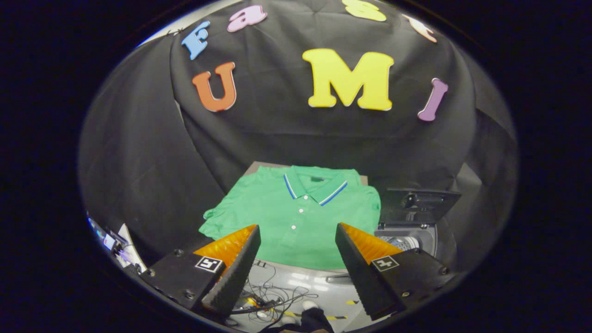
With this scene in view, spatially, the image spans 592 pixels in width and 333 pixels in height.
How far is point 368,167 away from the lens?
0.824 meters

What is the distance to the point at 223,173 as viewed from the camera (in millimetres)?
1015

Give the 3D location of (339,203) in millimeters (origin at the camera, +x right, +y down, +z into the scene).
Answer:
(89, 92, 322)

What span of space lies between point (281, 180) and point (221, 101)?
0.627 meters

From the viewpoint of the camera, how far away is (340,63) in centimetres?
41.8

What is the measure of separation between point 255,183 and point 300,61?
1.834 feet

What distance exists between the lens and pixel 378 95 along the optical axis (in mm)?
488

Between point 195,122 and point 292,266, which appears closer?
point 292,266

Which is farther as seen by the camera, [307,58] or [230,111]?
[230,111]

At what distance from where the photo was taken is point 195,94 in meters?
0.601

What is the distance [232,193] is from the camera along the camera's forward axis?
377 mm

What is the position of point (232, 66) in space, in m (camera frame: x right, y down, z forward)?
(-0.319, -0.552, 0.482)

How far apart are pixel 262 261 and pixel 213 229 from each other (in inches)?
5.68

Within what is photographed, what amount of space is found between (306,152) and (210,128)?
61.4cm

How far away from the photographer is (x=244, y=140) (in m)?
0.810

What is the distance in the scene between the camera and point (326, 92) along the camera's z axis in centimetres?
53.4

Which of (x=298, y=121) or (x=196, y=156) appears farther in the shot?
(x=196, y=156)

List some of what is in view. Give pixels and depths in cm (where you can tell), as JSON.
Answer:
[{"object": "table", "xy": [255, 165], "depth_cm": 49.2}, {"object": "shirt", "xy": [296, 215], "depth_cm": 30.9}, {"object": "washer", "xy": [411, 238]}]
